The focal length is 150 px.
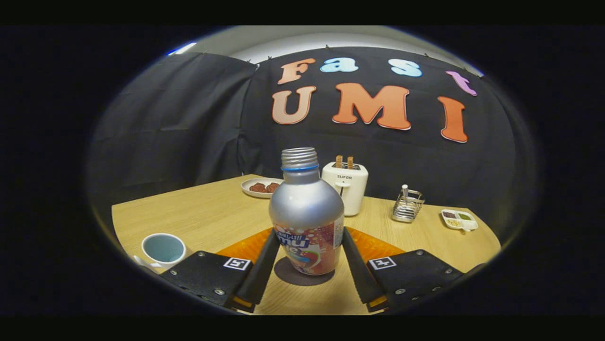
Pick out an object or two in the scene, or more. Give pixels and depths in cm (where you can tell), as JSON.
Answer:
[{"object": "toaster", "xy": [349, 186], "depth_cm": 38.8}, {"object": "bottle", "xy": [306, 213], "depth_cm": 10.4}, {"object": "cup", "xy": [164, 249]}, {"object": "small dish", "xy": [460, 219]}, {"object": "dark coaster", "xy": [302, 277]}]

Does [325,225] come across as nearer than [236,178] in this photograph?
Yes

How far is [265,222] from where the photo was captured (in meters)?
0.367

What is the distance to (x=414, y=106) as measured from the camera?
19.05 inches

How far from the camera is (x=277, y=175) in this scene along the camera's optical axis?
0.890 m

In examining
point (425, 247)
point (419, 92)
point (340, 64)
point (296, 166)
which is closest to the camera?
point (296, 166)

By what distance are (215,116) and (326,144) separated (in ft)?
2.106

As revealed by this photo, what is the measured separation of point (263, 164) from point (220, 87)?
0.625 m

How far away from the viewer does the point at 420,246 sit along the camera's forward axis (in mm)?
252

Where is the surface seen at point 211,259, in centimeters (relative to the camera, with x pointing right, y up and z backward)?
(-6.0, -6.0, -7.1)

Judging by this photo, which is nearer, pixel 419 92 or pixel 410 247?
pixel 410 247

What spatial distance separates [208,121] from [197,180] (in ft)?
1.221

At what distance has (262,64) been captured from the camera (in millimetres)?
748

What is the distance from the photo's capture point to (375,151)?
615mm

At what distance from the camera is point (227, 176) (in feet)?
2.731

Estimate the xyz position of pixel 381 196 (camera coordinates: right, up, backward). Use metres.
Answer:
(0.338, -0.104, -0.644)

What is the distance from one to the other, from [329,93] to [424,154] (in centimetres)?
54.4

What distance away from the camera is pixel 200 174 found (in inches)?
27.27
